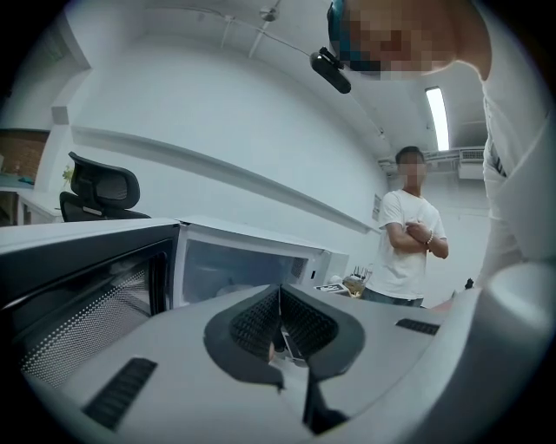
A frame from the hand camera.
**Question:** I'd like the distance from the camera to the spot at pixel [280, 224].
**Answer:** around 60.4 inches

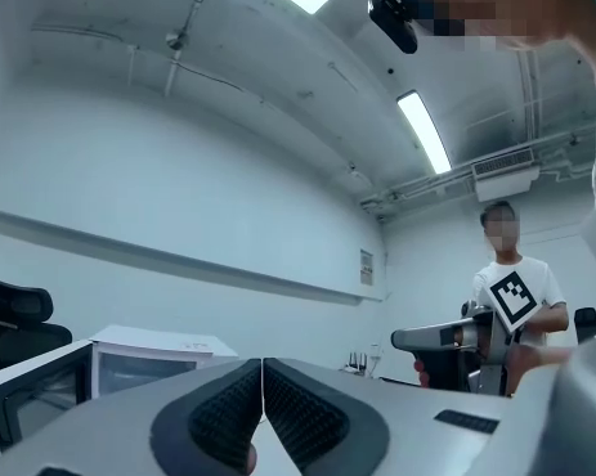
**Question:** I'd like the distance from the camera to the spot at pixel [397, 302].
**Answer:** around 122.8 inches

